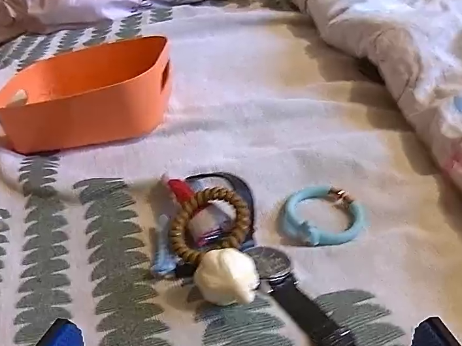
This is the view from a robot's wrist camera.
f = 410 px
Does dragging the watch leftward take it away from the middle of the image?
no
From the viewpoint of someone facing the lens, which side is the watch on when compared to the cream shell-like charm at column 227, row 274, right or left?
left
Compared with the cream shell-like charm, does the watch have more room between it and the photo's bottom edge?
no
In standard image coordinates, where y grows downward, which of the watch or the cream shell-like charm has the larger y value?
the watch
